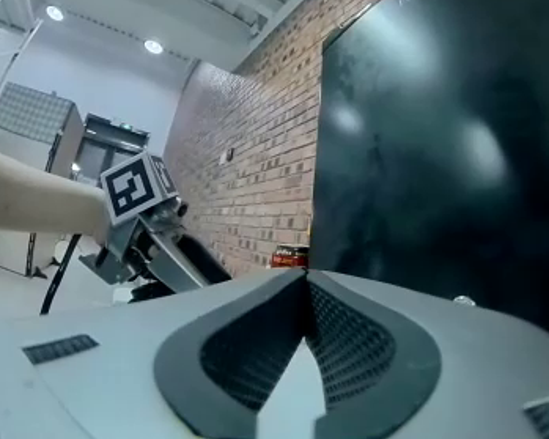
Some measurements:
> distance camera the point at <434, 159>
About 17.4 cm from the camera.
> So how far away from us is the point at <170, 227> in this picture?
29.7 cm.
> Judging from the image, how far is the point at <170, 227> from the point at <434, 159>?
Roughly 30.1 cm.
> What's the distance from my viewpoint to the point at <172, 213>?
Close to 30.8 cm.
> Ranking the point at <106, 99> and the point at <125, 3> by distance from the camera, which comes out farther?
The point at <106, 99> lies farther out.
